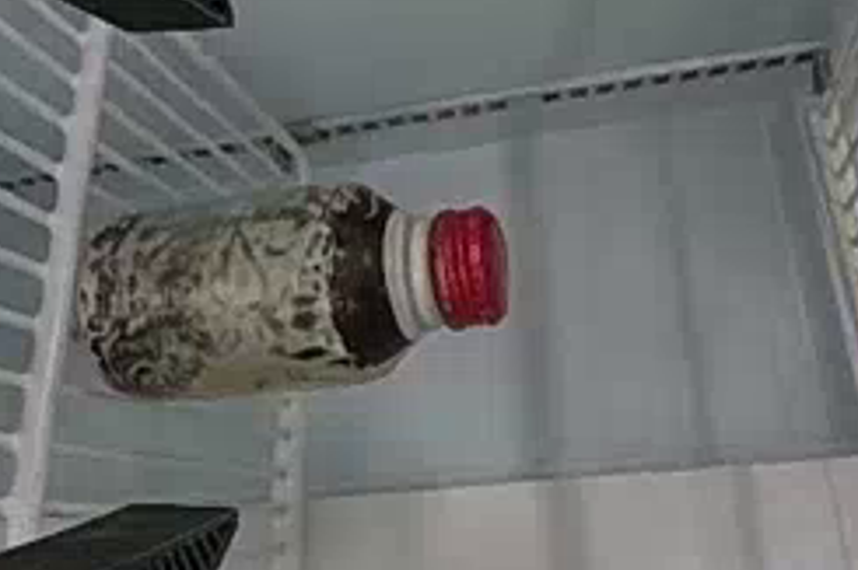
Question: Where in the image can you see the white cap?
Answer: white cap not visible

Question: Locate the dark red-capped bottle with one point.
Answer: (236, 291)

